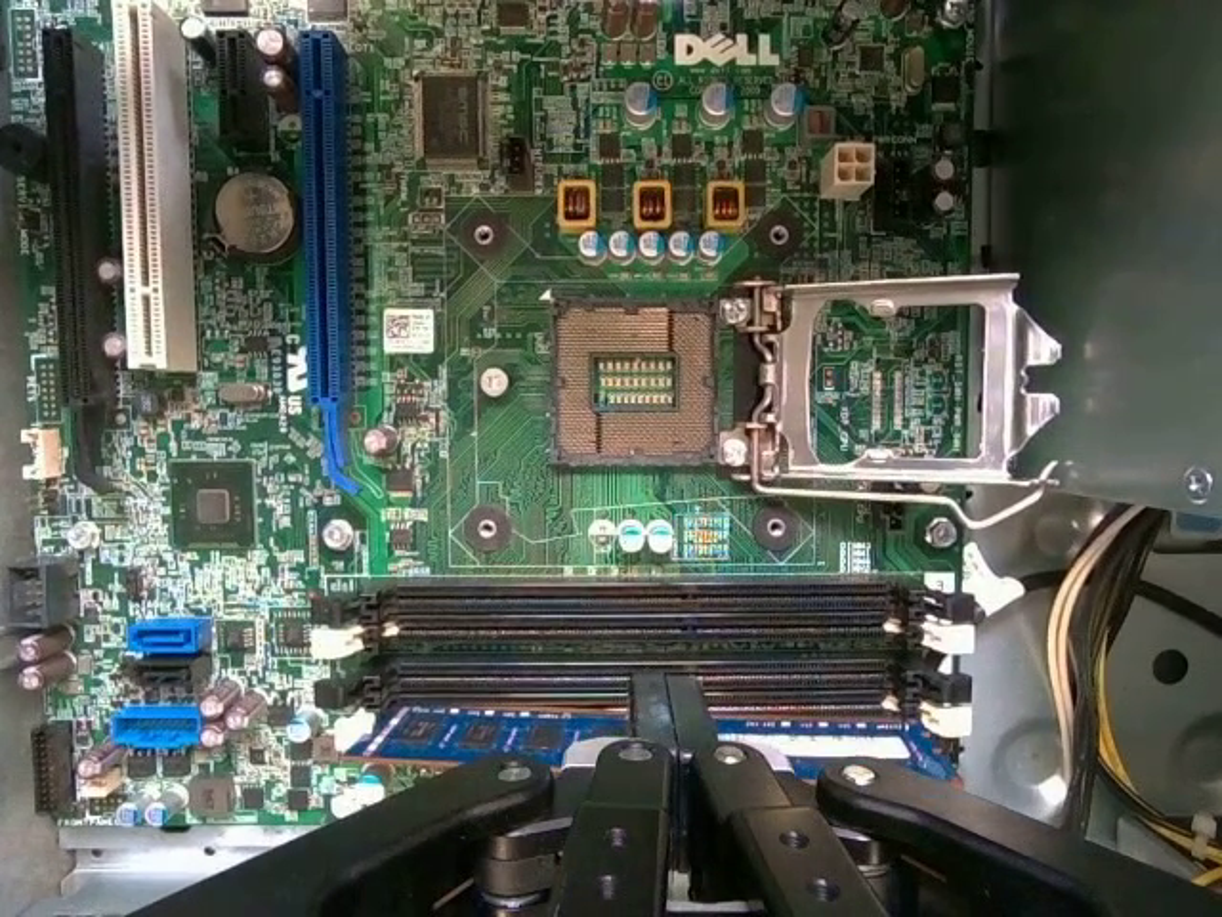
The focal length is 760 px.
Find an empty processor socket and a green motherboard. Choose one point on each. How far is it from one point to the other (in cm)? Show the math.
Empty processor socket: pixel (636, 379), depth ~ 19.4 cm
Green motherboard: pixel (478, 478), depth ~ 19.7 cm
Offset across the image ~ 4.8 cm
Depth offset = 19.7 - 19.4 = 0.3 cm
Total distance = sqrt(offset across the image**2 + depth offset**2) = sqrt(4.8**2 + 0.3**2) = 4.8 cm
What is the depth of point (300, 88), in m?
0.182
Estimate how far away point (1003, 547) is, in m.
0.208
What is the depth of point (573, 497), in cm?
19.8
